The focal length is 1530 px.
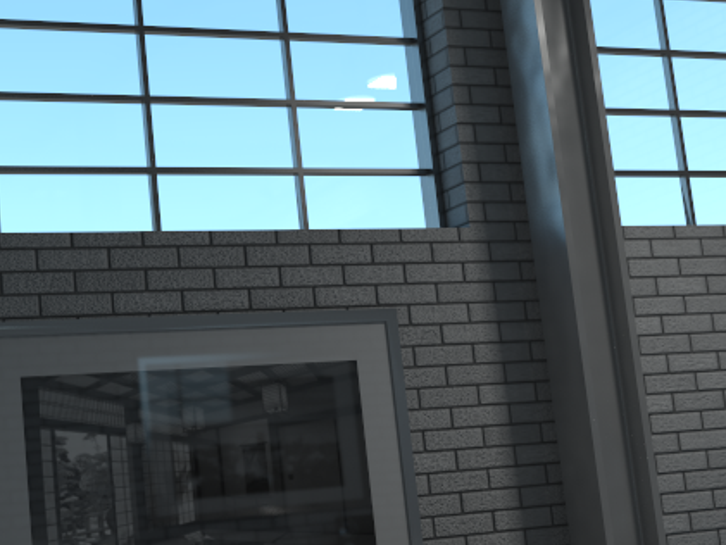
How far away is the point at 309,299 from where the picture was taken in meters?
5.09

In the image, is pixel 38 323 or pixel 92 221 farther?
pixel 92 221

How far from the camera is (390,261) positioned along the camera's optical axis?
5.26m

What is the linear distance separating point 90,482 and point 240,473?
19.5 inches

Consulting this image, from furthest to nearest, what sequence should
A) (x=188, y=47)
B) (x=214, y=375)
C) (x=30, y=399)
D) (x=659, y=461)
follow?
(x=659, y=461)
(x=188, y=47)
(x=214, y=375)
(x=30, y=399)

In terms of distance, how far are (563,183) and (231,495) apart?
61.4 inches

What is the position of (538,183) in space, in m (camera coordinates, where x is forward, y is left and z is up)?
(5.38, -0.61, 0.31)

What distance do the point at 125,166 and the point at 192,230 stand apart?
0.31 m

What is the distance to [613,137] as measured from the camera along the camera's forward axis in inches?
239

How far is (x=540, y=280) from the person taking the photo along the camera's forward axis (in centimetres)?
538

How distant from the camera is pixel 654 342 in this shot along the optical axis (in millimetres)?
5712

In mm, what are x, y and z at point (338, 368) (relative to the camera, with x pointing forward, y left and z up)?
(5075, 82, -317)

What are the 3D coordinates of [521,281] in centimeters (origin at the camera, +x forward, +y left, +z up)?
(549, -56, -3)

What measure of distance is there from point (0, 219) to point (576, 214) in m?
1.98

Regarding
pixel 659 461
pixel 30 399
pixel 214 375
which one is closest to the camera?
pixel 30 399

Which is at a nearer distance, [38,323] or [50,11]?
[38,323]

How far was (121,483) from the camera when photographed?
183 inches

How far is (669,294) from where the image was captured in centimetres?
579

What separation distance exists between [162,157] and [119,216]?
0.27m

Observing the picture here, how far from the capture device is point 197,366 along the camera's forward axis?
4.84m

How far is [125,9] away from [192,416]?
1.44m

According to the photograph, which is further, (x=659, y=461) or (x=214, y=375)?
(x=659, y=461)

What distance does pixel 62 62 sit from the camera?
5049 millimetres
